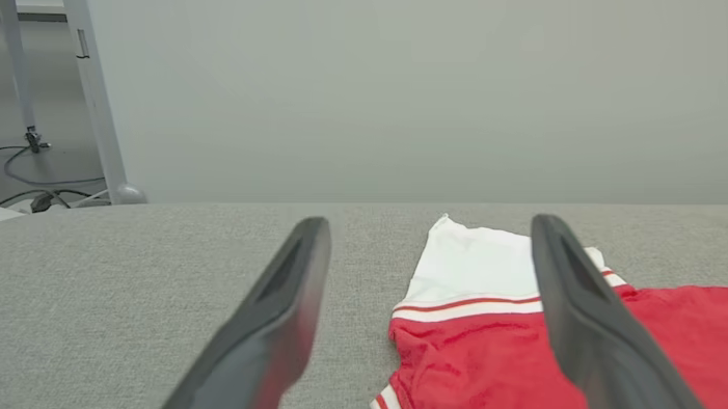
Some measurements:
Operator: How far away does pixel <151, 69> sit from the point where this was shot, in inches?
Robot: about 24 inches
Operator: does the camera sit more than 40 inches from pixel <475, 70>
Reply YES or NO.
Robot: NO
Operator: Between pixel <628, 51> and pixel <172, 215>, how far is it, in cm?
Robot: about 53 centimeters
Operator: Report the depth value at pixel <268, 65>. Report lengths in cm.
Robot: about 60 centimeters
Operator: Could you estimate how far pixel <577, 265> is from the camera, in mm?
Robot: about 87 millimeters
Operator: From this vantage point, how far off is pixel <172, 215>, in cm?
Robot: about 42 centimeters
